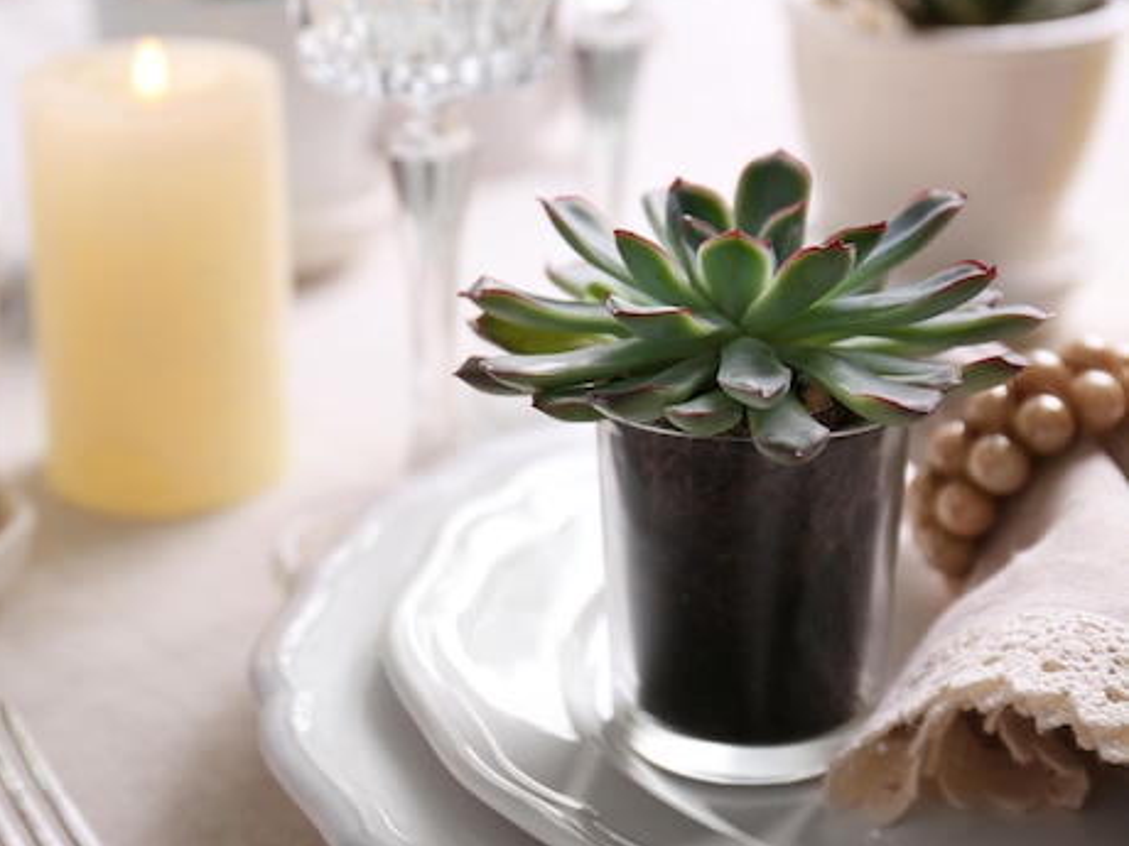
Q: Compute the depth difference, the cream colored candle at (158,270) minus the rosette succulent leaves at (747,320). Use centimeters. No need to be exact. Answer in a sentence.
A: Relative to the camera, the cream colored candle at (158,270) is deeper than the rosette succulent leaves at (747,320) by 19 centimeters.
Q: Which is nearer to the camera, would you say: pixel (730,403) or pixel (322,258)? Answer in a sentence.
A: Of the two, pixel (730,403) and pixel (322,258), the one nearest the camera is pixel (730,403).
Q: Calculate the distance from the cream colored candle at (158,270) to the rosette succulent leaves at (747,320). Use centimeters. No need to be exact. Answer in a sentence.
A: Taking depth into account, the cream colored candle at (158,270) and the rosette succulent leaves at (747,320) are 23 centimeters apart.
